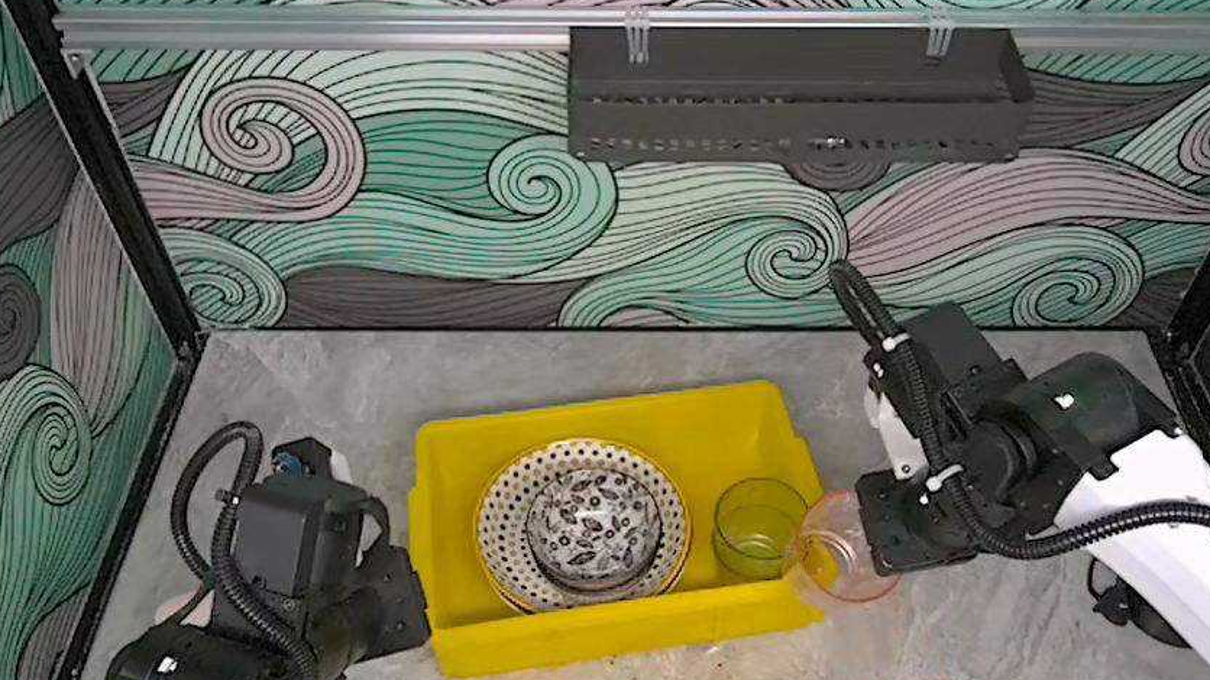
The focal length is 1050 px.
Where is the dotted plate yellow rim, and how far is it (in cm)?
(569, 524), 95.9 cm
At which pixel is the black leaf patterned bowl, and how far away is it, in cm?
(591, 528), 96.1 cm
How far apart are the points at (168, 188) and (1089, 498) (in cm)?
99.5
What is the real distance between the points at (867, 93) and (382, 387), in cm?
60.7
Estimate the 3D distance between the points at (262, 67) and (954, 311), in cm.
73.9
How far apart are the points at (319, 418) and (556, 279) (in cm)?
30.8
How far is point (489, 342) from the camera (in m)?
1.238
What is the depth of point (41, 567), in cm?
98.7
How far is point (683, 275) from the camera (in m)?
1.213
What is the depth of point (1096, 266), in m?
1.212
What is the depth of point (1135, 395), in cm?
53.4
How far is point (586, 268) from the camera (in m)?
1.194
